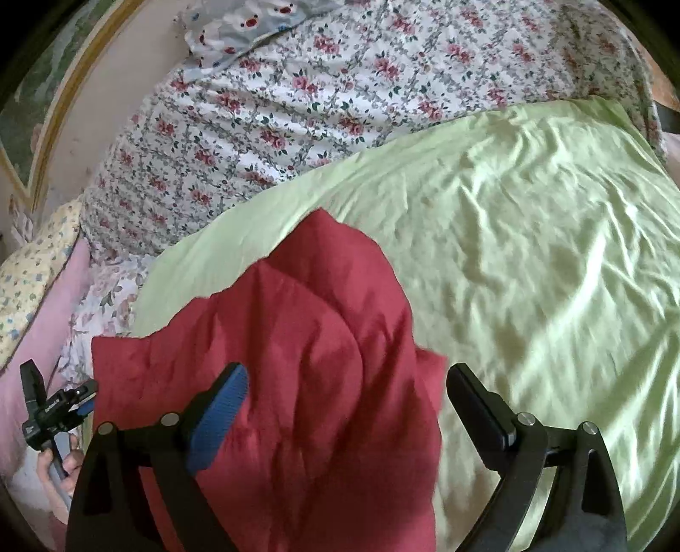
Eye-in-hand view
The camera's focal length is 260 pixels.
**Where in the image do you see any sheet, and how far from the camera (in m)? If it isn't there, say can't see it.**
(531, 276), 0.190 m

